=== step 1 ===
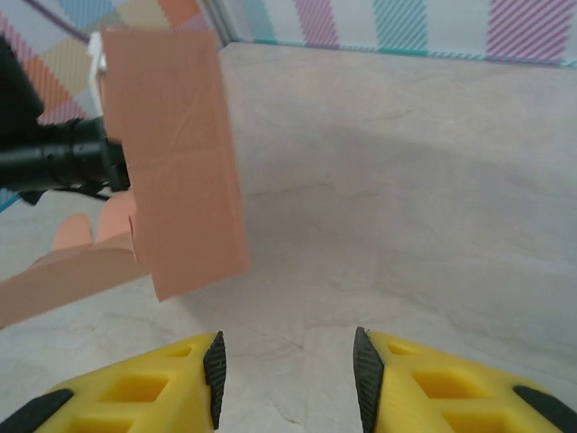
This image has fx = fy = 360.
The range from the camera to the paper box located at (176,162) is 13 cm.
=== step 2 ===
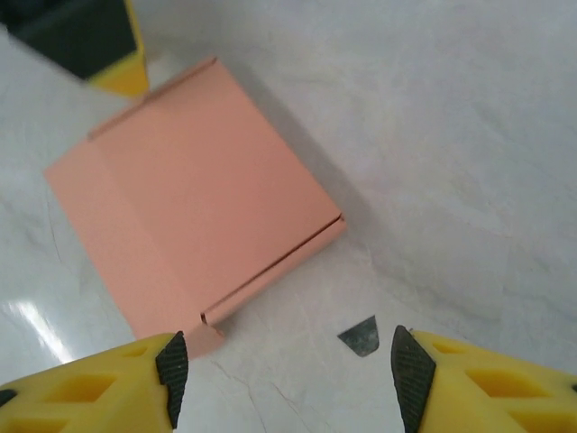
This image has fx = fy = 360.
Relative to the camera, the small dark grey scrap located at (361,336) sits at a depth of 23 cm.
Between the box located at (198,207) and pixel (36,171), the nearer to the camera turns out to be the box located at (198,207).
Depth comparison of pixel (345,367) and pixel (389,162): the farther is pixel (389,162).
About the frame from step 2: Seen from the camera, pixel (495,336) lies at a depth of 23 cm.
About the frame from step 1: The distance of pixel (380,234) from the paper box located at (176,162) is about 24 cm.
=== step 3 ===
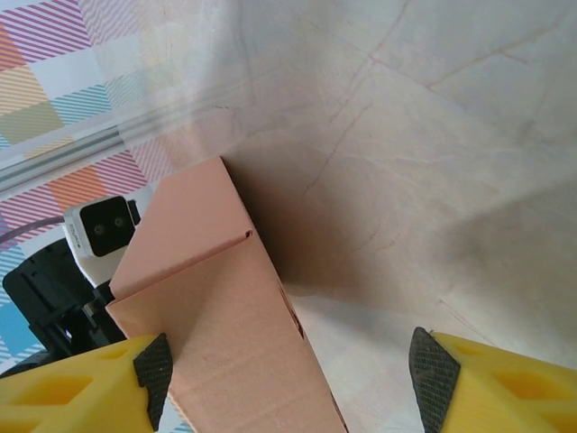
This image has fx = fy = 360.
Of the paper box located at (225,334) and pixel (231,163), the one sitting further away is pixel (231,163).
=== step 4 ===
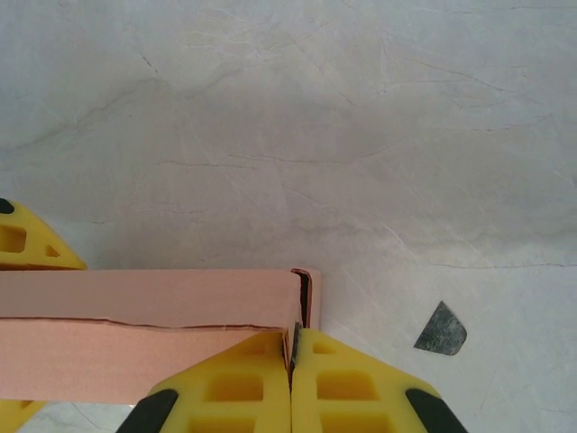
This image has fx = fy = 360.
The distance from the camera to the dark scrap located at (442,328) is 19 cm.
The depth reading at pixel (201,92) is 23 cm.
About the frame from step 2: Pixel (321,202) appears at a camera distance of 22 cm.
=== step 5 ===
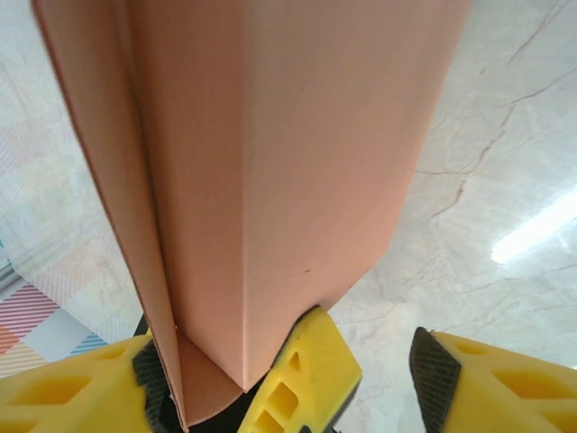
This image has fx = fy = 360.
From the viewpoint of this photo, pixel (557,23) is 12 cm away.
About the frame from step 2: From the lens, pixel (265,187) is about 22 cm away.
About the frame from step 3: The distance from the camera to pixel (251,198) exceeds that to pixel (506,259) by 13 cm.
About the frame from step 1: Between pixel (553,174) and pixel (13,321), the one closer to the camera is pixel (13,321).
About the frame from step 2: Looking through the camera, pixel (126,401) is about 6 cm away.
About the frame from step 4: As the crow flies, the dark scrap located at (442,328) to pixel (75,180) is 25 cm.
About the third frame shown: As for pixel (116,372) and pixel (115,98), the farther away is pixel (115,98).
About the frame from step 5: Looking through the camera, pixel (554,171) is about 14 cm away.
